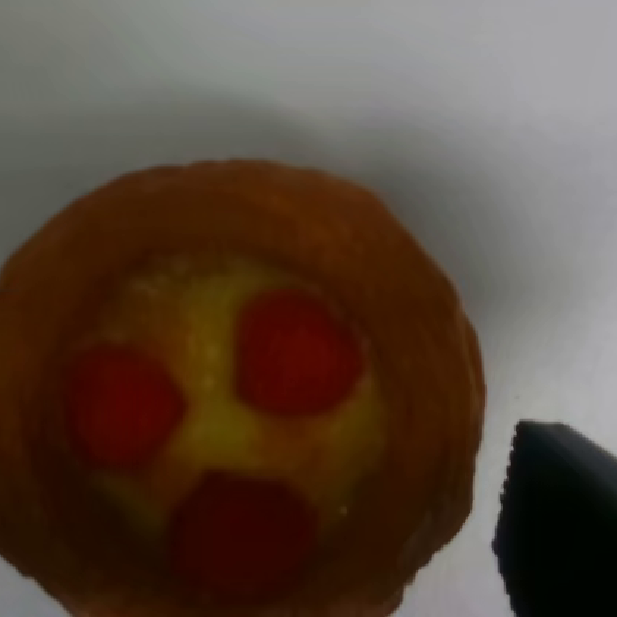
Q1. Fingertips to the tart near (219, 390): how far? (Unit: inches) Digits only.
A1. 0.6

